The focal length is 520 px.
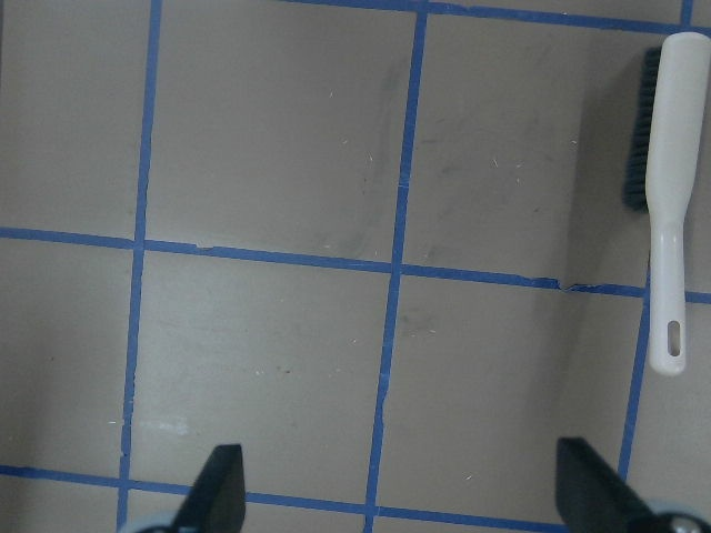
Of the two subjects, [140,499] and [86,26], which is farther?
[140,499]

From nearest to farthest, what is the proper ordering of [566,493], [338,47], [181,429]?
[566,493]
[338,47]
[181,429]

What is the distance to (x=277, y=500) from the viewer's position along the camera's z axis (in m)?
0.508

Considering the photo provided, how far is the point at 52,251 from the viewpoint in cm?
49.3

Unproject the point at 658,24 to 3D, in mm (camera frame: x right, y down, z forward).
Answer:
(269, -218, 458)

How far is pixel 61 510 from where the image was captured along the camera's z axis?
51.5 centimetres

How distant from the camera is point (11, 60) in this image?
479 millimetres

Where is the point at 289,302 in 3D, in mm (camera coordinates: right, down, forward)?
(-64, 33, 491)

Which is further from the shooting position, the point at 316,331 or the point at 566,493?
the point at 316,331

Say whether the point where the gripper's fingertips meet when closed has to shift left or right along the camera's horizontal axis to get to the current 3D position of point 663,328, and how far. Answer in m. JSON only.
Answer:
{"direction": "right", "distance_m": 0.227}

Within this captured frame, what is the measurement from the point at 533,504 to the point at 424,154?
1.157ft

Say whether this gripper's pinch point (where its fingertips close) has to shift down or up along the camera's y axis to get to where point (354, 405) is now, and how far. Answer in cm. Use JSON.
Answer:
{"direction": "down", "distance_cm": 7.5}

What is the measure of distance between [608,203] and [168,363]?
441 millimetres

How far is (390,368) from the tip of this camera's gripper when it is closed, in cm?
33.5

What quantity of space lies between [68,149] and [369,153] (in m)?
0.284

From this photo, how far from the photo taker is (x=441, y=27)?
46.5 centimetres

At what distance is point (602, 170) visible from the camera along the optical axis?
0.471 m

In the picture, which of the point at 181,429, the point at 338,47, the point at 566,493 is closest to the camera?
the point at 566,493

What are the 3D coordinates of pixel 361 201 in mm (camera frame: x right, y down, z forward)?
(4, -62, 480)

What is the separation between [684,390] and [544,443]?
0.461 ft

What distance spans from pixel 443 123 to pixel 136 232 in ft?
1.004

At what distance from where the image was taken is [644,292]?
479mm

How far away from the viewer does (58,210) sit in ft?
1.607

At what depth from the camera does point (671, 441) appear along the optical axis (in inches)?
19.32

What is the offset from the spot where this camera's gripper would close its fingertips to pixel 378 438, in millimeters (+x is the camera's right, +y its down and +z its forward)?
(8, 106, 338)

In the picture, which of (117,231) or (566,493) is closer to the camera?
(566,493)

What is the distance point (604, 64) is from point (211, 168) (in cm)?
37.1
